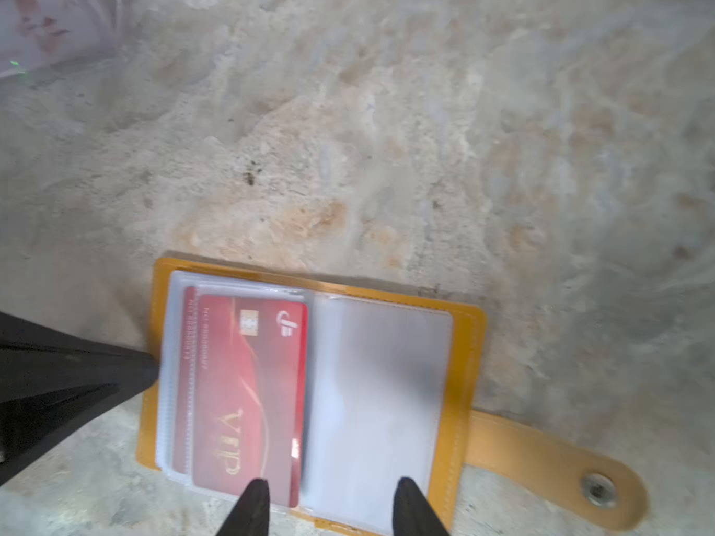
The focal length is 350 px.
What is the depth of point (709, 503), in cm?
13.1
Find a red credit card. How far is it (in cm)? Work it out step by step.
Pixel: (250, 331)
Edges: (194, 398), (303, 403)
Size in pixels = √((303 - 194)² + (403 - 398)²) = 109 px
Physical size ≈ 5.3 cm
Depth = focal length · physical size / size in pixels = 350 · 5.3 / 109 = 17.0 cm
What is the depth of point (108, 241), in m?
0.195
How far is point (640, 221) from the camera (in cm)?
13.4
